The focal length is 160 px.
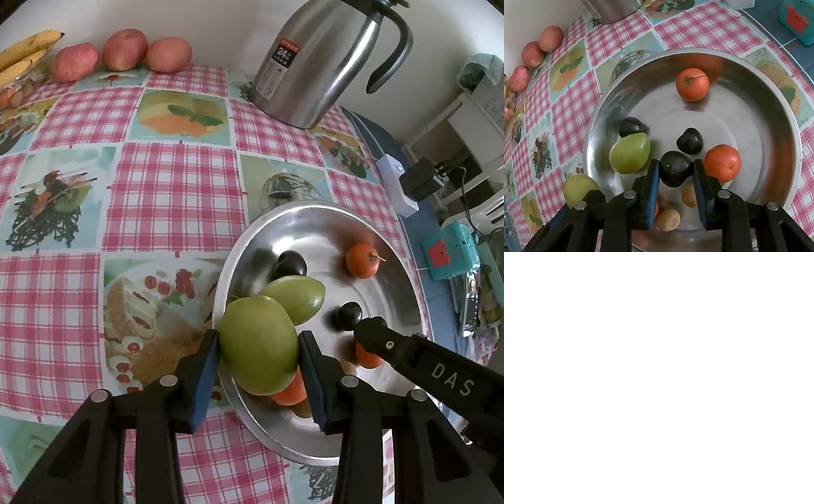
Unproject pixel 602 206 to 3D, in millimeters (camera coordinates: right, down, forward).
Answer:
(-30, 42, 74)

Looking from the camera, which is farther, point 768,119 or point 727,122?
point 727,122

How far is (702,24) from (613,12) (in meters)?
0.175

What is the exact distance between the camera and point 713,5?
0.204 meters

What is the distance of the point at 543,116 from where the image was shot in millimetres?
275

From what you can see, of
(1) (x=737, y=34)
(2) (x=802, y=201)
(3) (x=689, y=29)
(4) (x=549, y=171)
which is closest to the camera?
(2) (x=802, y=201)

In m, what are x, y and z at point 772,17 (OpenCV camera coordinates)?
(0.178, -0.177, 0.168)

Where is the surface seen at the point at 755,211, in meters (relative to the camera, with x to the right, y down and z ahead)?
(0.049, 0.045, 0.064)

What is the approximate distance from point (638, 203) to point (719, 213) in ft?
0.131

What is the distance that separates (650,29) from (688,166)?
8.66 inches

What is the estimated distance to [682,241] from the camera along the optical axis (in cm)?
14.0

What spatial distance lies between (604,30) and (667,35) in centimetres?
14.7

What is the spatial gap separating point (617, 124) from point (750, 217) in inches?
6.86

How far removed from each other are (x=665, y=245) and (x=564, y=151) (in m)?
0.203

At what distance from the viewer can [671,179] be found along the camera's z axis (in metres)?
0.111

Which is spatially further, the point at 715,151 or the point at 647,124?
the point at 647,124

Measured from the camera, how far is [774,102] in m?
0.125

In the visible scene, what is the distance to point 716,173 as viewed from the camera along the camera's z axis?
132mm

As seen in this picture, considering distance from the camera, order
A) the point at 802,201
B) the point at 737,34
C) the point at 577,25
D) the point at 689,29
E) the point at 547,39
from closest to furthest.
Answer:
the point at 802,201 → the point at 737,34 → the point at 689,29 → the point at 547,39 → the point at 577,25

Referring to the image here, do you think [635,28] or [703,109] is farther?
[635,28]

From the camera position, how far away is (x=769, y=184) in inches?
5.01

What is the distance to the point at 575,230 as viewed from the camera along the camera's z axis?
5.3 cm

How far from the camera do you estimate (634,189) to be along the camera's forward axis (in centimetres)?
8.7
